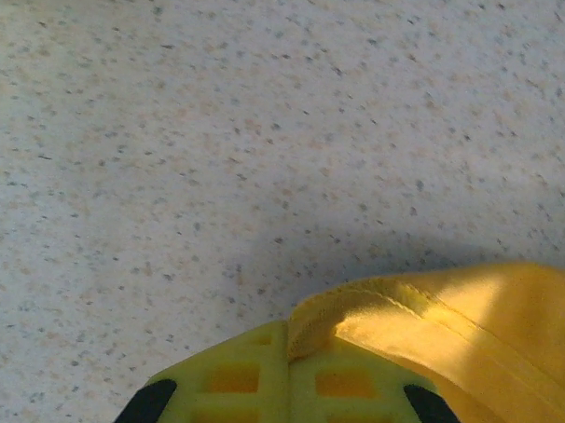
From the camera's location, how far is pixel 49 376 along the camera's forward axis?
15.9 cm

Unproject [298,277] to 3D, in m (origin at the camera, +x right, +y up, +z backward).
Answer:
(0.007, -0.029, -0.158)

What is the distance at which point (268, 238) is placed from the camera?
158mm

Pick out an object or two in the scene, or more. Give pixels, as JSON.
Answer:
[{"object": "shirt", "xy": [406, 310]}]

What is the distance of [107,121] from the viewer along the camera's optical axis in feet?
0.518

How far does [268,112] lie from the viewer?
0.158 meters

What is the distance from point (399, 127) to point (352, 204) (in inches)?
1.56

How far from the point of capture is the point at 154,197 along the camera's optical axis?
0.519ft

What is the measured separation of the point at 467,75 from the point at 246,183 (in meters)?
0.108

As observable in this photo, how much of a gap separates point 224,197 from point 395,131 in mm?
80

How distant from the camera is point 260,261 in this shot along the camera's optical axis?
158 millimetres

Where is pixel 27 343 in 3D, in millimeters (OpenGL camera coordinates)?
(-112, -58, -159)

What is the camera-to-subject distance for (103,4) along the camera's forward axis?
6.20 inches

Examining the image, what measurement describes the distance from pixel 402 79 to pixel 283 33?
5.6 cm

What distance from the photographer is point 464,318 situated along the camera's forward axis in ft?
0.493
